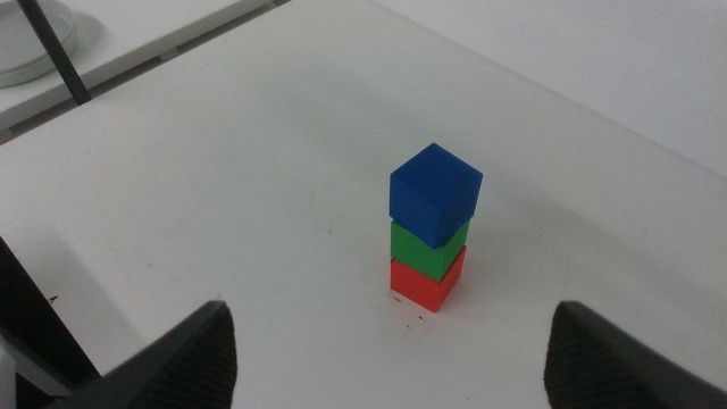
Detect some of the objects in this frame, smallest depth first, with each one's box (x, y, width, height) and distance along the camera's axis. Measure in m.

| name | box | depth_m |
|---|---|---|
| blue cube | [390, 143, 93, 106] | 0.367 |
| green cube | [391, 220, 78, 62] | 0.424 |
| red cube | [391, 247, 76, 65] | 0.453 |

